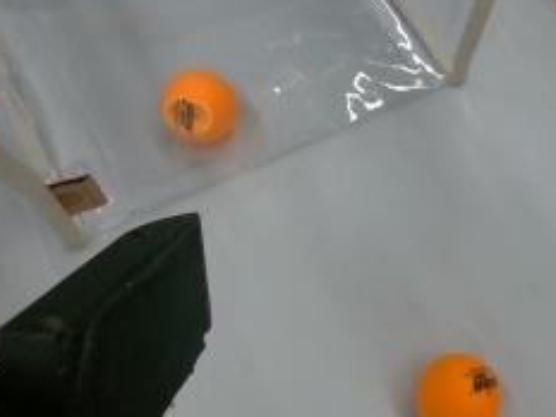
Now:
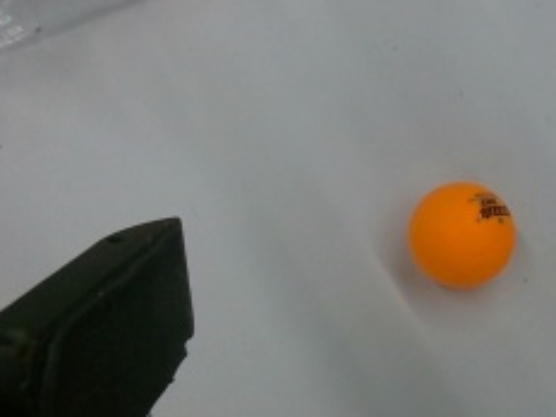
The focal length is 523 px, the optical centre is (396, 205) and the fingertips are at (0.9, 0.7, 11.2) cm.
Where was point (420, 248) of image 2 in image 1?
[426, 408]
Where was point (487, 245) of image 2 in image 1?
[478, 414]
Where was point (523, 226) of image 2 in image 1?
[509, 385]
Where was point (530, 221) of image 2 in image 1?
[515, 380]
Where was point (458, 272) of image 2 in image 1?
out of view
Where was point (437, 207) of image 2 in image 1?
[439, 375]
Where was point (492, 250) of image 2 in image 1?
out of view
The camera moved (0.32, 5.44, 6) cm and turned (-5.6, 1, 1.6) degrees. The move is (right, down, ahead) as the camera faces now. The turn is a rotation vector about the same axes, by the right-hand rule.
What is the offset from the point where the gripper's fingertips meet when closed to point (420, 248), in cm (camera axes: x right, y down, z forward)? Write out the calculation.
Match in image 1: (426, 408)
Lens distortion: small
With the camera's turn undone = (426, 408) rotated by (5.6, -1, -1.6) degrees = (421, 350)
Shift in y = 350 - 248 = 102 px
Pixels from centre = 350 - 205 = 145 px
Depth = (focal length * move down - pixels from centre * move ahead) / shift = (523 * 5.44 - 145 * 6) / 102 = (2845.12 - 870) / 102 = 1975.12 / 102 = 19.4 cm
Right of the camera = (x - centre x) * depth / focal length = (420 - 396) * 19.4 / 523 = 0.9 cm
Down from the camera = (y - centre y) * depth / focal length = (248 - 205) * 19.4 / 523 = 1.6 cm
Offset = (right, down, depth) - fingertips = (0.9, 1.6, 19.4) - (0.9, 0.7, 11.2) = (0.0, 0.9, 8.2) cm
If I closed now, would that point be between the fingertips? no
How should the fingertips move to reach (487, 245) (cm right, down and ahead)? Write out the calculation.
Match in image 1: (478, 414)
Lens distortion: small
With the camera's turn undone = (478, 414) rotated by (5.6, -1, -1.6) degrees = (471, 354)
Shift in y = 354 - 245 = 109 px
Pixels from centre = 354 - 205 = 149 px
Depth = (focal length * move down - pixels from centre * move ahead) / shift = (523 * 5.44 - 149 * 6) / 109 = (2845.12 - 894) / 109 = 1951.12 / 109 = 17.9 cm
Right of the camera = (x - centre x) * depth / focal length = (487 - 396) * 17.9 / 523 = 3.1 cm
Down from the camera = (y - centre y) * depth / focal length = (245 - 205) * 17.9 / 523 = 1.4 cm
Offset = (right, down, depth) - fingertips = (3.1, 1.4, 17.9) - (0.9, 0.7, 11.2) = (2.2, 0.7, 6.7) cm
If I closed now, would that point be between the fingertips? no
